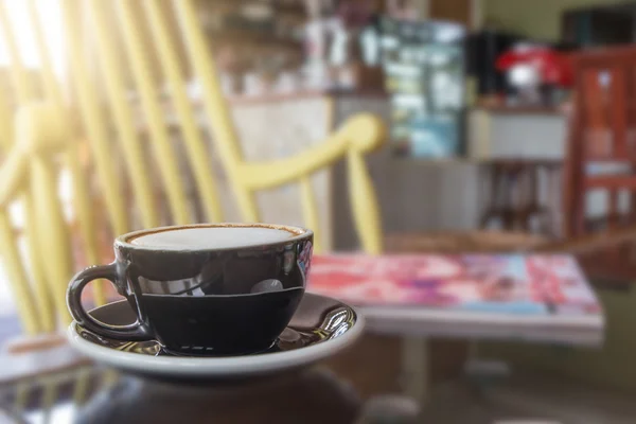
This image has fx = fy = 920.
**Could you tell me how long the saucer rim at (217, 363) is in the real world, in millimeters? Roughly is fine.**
It measures roughly 142 mm.

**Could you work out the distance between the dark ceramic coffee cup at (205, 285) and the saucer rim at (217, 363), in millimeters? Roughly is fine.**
39 mm

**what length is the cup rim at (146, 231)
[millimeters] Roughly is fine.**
My estimate is 101 mm.

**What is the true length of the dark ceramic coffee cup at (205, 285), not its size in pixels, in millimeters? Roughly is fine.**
It's 121 mm long.

